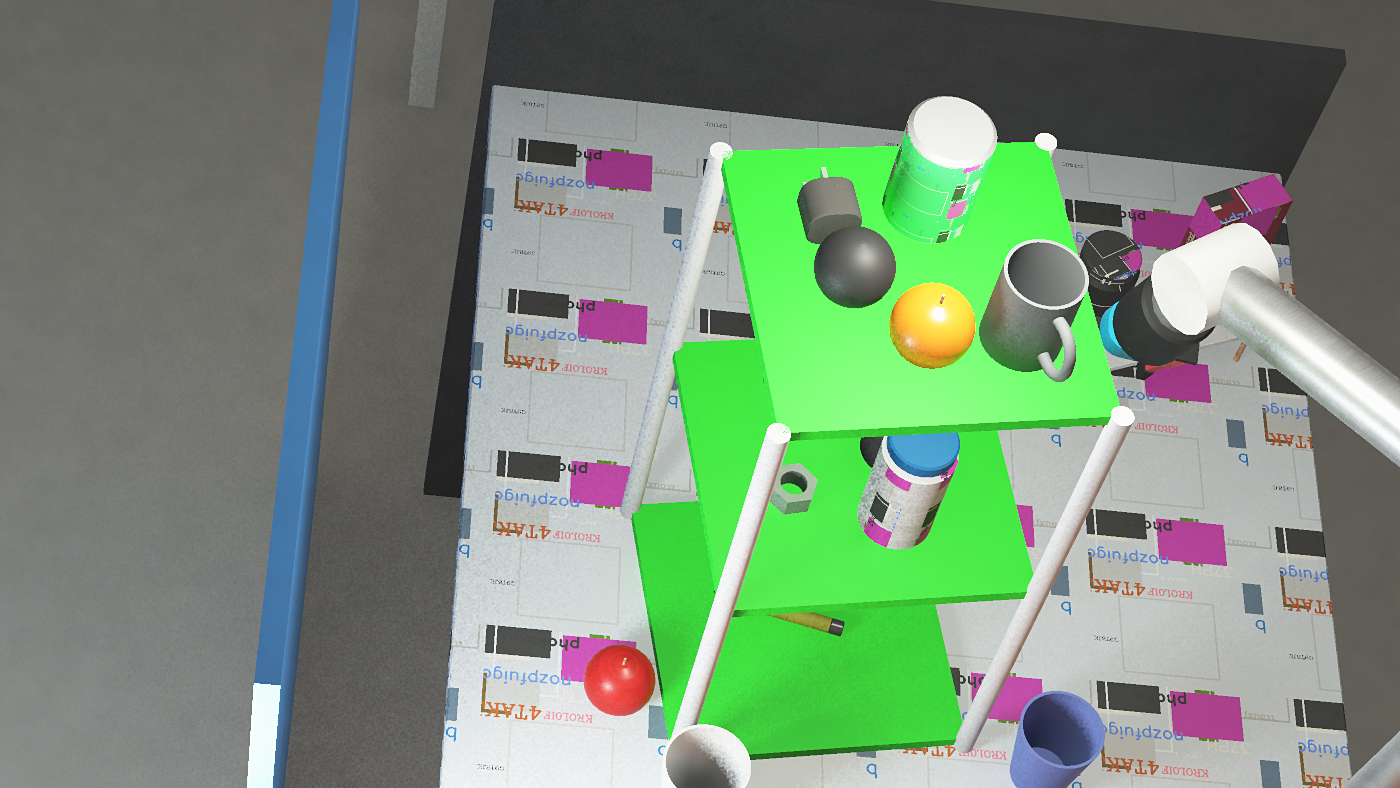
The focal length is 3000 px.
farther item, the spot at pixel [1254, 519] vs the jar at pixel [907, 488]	The spot at pixel [1254, 519]
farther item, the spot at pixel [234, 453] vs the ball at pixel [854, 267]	The spot at pixel [234, 453]
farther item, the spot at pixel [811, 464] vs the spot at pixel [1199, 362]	The spot at pixel [1199, 362]
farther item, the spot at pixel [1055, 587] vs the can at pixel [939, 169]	The spot at pixel [1055, 587]
